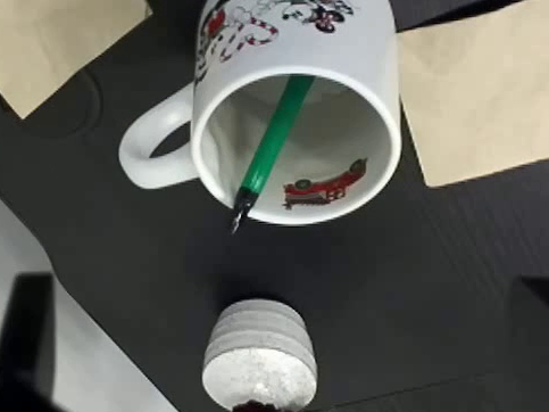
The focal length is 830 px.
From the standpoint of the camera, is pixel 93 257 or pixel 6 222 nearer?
pixel 93 257

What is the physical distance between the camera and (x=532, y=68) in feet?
1.516

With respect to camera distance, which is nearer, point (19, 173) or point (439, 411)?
point (19, 173)

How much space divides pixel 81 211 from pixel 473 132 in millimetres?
236

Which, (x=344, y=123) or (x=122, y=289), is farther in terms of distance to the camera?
(x=122, y=289)

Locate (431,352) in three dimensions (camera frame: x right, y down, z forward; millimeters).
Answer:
(107, 103, 616)

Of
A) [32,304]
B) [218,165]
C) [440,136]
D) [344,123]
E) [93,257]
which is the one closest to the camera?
[32,304]

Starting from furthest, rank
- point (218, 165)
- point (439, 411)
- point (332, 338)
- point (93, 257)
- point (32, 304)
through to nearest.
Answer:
point (439, 411) > point (332, 338) > point (93, 257) > point (218, 165) > point (32, 304)

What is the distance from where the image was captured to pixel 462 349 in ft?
2.015

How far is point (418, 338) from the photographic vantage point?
0.607m

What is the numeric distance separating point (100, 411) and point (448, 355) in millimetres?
300

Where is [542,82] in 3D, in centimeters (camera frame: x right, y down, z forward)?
(13.6, -6.4, 46.7)

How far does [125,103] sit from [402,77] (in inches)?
5.92

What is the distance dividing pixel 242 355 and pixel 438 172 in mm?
163

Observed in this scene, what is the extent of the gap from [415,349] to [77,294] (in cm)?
24.1

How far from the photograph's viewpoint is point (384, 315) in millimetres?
591

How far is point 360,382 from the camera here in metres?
0.642

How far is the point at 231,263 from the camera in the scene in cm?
55.5

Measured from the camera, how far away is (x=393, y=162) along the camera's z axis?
37.7 centimetres

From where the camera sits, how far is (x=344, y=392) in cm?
64.9

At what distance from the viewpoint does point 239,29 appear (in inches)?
14.07

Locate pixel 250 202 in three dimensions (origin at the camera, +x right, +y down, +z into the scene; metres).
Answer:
(-0.011, -0.002, 0.374)

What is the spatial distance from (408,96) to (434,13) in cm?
4.9
